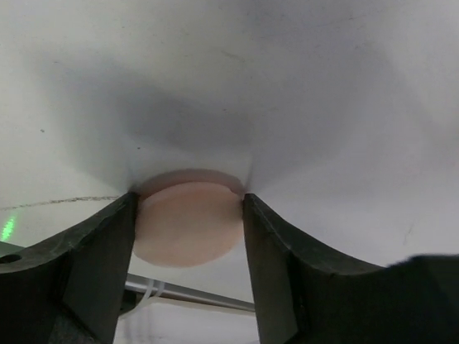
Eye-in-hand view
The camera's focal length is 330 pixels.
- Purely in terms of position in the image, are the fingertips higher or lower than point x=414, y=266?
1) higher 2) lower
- 1
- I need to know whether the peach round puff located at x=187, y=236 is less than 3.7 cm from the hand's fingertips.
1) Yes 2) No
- 1
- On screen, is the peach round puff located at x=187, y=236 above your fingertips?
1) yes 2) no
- 2
